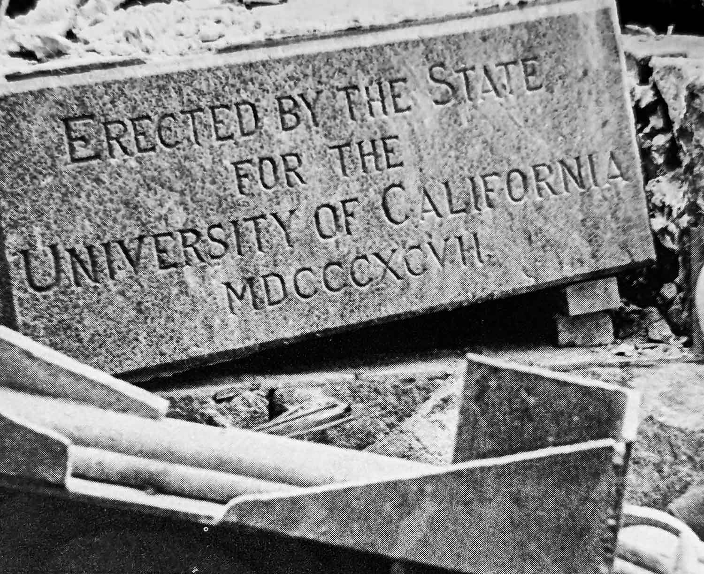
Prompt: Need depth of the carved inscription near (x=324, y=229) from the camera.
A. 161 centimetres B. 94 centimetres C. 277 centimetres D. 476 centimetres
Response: A.

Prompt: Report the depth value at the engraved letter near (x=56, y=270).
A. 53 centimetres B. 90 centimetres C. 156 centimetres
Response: C.

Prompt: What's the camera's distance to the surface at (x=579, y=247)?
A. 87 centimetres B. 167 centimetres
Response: B.

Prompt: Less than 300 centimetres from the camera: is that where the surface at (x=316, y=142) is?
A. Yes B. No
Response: A.

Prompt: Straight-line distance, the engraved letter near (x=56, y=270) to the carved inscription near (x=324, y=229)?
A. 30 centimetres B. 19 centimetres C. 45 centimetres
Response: C.

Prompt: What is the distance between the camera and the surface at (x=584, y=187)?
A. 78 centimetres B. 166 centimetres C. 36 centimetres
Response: B.

